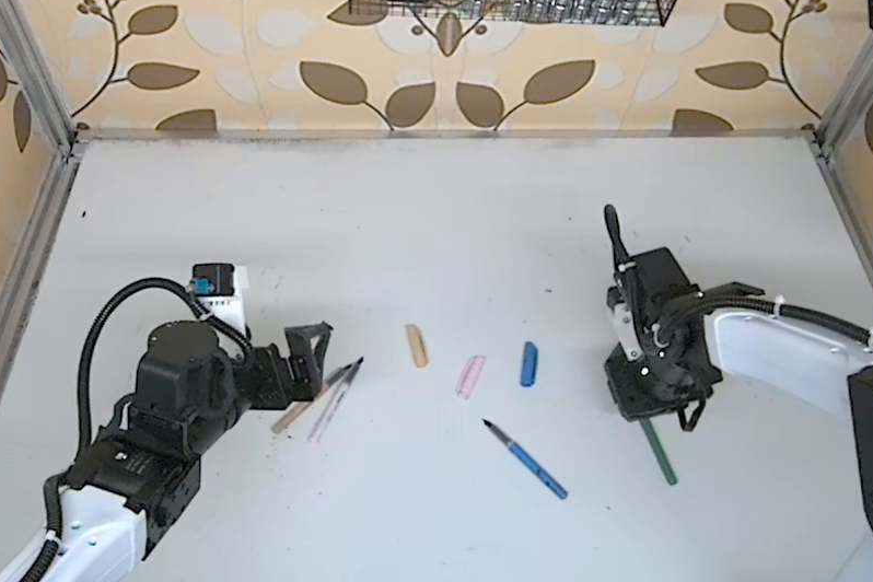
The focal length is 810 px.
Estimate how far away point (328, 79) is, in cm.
118.2
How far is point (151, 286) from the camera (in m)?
0.740
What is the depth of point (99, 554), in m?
0.539
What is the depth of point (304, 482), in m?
0.912
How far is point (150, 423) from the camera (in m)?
0.636
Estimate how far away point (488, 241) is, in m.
1.082
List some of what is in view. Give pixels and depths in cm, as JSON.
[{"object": "pink pen cap", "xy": [472, 371], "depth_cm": 96.6}]
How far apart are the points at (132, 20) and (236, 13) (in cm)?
14.6
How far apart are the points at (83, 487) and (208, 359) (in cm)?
12.6
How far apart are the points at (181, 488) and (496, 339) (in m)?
0.487
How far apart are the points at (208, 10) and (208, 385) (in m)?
0.616
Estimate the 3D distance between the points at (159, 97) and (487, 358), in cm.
62.2
